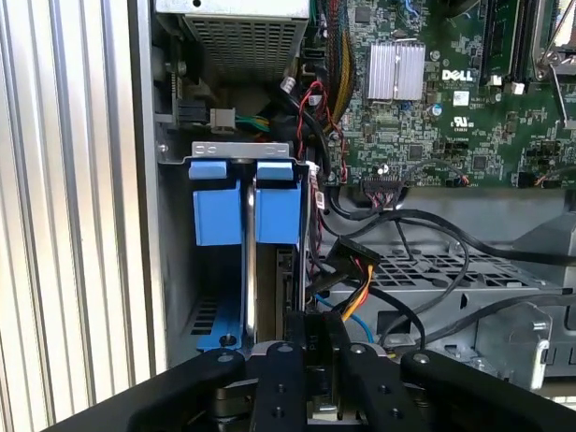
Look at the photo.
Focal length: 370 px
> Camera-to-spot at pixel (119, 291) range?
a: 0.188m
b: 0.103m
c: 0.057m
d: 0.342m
d: 0.342m
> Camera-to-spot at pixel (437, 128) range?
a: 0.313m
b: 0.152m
a: 0.313m
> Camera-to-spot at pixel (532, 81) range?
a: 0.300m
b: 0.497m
a: 0.300m
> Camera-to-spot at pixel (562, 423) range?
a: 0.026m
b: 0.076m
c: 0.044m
b: 0.076m
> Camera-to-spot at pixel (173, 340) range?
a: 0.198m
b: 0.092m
a: 0.198m
